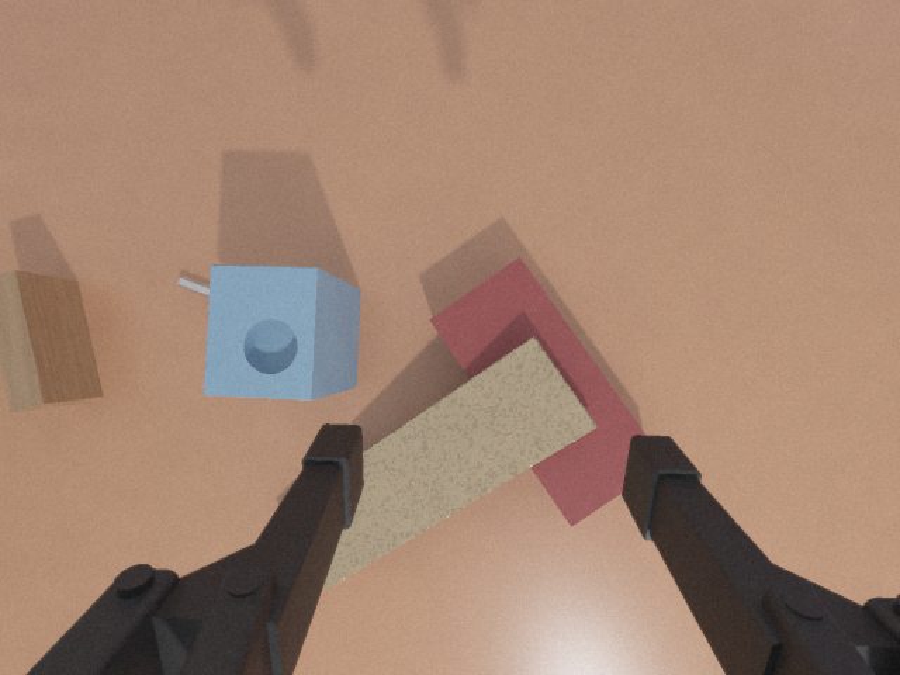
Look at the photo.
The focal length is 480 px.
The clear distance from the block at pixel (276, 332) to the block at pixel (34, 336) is 114 millimetres.
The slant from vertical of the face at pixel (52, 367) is 0 deg.
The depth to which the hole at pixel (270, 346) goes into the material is 10 millimetres.
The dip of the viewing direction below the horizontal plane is 86 deg.
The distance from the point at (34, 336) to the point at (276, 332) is 156 millimetres.
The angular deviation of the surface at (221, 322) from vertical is 90 deg.
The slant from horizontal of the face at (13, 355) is 0 deg.
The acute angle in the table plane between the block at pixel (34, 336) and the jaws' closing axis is 74 deg.
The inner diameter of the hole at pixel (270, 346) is 25 millimetres.
